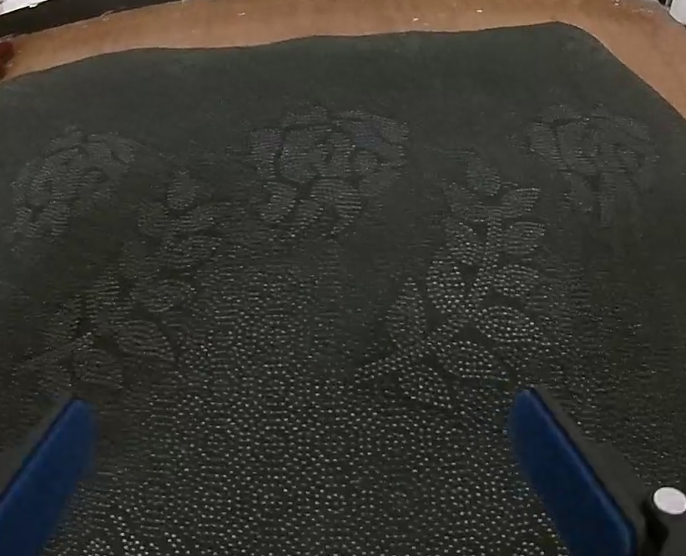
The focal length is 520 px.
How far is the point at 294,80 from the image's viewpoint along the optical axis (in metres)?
0.320

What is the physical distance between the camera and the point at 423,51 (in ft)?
1.105

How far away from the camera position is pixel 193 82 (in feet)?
1.075

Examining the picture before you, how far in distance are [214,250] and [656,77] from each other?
4.219 feet

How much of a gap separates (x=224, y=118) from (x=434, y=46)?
0.532 feet

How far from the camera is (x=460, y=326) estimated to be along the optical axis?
0.710ft

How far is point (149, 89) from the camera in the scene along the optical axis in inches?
12.84

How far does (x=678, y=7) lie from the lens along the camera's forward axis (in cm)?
122.0

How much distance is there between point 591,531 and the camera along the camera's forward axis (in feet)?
0.248

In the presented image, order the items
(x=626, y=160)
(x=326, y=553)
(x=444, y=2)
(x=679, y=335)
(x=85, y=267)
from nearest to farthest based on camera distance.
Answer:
(x=326, y=553), (x=679, y=335), (x=85, y=267), (x=626, y=160), (x=444, y=2)

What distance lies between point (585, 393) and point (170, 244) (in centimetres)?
20.6

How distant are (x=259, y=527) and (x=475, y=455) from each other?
8.5 centimetres

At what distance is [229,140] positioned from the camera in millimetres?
288

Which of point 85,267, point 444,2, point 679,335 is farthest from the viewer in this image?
point 444,2

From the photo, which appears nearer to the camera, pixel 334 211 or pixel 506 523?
pixel 506 523

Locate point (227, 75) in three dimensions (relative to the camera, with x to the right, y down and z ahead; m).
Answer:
(-0.079, -0.140, 0.328)

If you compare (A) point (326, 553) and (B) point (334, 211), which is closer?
(A) point (326, 553)

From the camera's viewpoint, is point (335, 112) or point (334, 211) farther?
point (335, 112)

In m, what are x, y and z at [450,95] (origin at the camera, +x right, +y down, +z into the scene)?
(0.069, -0.114, 0.305)

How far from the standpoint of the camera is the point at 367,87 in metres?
0.313

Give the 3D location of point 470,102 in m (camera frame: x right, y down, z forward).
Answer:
(0.081, -0.108, 0.301)

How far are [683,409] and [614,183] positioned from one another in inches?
5.26

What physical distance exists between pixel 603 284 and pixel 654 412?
6.7 cm
